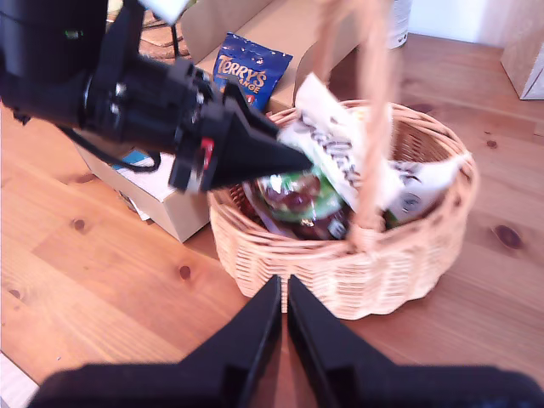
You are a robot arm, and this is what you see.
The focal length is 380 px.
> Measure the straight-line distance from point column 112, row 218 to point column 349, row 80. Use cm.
40.7
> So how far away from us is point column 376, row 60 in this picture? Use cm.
20.0
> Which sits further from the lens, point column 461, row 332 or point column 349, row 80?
point column 349, row 80
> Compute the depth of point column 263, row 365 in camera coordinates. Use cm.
8.8
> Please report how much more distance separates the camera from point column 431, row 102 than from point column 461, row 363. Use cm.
23.9
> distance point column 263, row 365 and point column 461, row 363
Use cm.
28.6
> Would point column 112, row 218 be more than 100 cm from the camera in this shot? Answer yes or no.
No.
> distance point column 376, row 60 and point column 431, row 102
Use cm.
39.7
